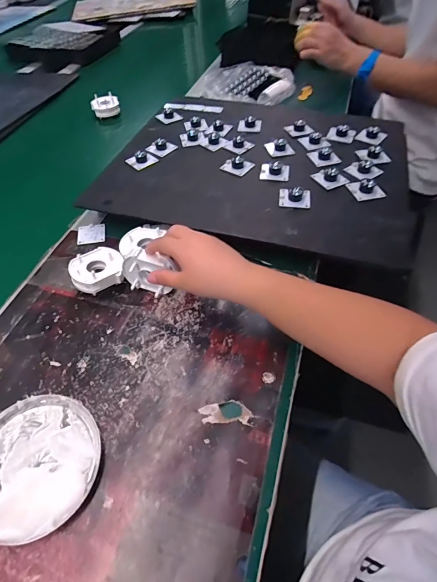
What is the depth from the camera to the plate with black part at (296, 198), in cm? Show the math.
Edges: (278, 198), (310, 198)
Actual size parallel to the image plane ≈ 4.8 cm
Apparent size = 310 − 278 = 32 px
Focal length ≈ 350 px
Depth = focal length × actual size ÷ apparent size = 350 × 4.8 ÷ 32 = 52.5 cm
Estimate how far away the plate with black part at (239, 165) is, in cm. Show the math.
Edges: (219, 169), (254, 164)
Actual size parallel to the image plane ≈ 5.9 cm
Apparent size = √((254 − 219)² + (169 − 164)²) = 35 px
Depth = focal length × actual size ÷ apparent size = 350 × 5.9 ÷ 35 = 59.0 cm
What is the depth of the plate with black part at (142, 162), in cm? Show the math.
Edges: (125, 162), (159, 160)
Actual size parallel to the image plane ≈ 6.0 cm
Apparent size = √((159 − 125)² + (162 − 160)²) = 34 px
Depth = focal length × actual size ÷ apparent size = 350 × 6.0 ÷ 34 = 61.8 cm
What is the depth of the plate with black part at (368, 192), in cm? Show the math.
Edges: (345, 185), (385, 197)
Actual size parallel to the image plane ≈ 6.4 cm
Apparent size = √((385 − 345)² + (197 − 185)²) = 42 px
Depth = focal length × actual size ÷ apparent size = 350 × 6.4 ÷ 42 = 53.3 cm
